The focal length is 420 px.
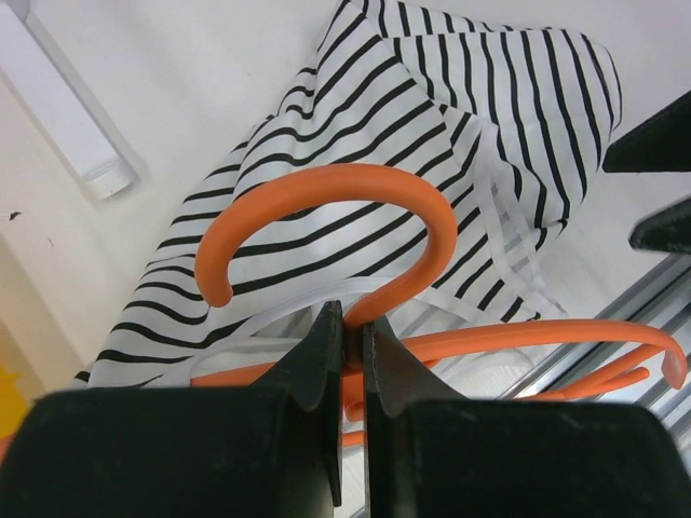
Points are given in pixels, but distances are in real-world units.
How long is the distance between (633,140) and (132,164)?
12.30 inches

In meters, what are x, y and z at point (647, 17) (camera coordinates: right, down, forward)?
(0.274, -0.224, 0.386)

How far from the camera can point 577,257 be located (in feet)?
1.109

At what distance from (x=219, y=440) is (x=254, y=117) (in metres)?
0.326

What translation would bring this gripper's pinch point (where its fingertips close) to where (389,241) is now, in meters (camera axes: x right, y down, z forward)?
(0.025, -0.032, 0.140)

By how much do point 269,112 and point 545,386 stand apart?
11.77 inches

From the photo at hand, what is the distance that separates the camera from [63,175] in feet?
0.987

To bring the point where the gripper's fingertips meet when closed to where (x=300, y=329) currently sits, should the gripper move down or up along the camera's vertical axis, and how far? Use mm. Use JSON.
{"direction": "down", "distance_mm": 27}

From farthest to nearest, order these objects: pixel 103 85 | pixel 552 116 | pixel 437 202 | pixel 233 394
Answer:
pixel 552 116 > pixel 103 85 > pixel 437 202 > pixel 233 394

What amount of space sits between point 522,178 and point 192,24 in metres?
0.284

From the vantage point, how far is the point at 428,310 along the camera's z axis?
11.30 inches

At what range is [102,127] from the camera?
0.305 m

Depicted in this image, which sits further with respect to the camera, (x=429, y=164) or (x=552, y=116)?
(x=552, y=116)

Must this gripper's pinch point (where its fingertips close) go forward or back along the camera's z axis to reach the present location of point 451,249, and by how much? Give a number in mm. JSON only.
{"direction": "back", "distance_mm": 52}

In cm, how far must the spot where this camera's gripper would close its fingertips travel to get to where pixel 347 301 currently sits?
11.9

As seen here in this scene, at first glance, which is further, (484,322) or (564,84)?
(564,84)

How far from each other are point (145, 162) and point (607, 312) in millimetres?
375

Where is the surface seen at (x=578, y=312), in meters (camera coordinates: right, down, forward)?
(0.179, 0.042, 0.331)

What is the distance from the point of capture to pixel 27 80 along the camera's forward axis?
0.290 m

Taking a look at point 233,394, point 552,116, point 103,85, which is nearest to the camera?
point 233,394

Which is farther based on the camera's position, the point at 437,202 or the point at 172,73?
the point at 172,73

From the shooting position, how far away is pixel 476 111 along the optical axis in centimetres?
34.4

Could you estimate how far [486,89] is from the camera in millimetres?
349

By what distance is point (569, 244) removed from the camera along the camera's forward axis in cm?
33.9

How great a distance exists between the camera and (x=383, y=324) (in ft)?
0.405

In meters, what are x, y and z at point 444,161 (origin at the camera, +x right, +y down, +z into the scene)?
(0.066, -0.070, 0.300)

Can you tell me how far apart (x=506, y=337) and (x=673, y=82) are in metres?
0.378
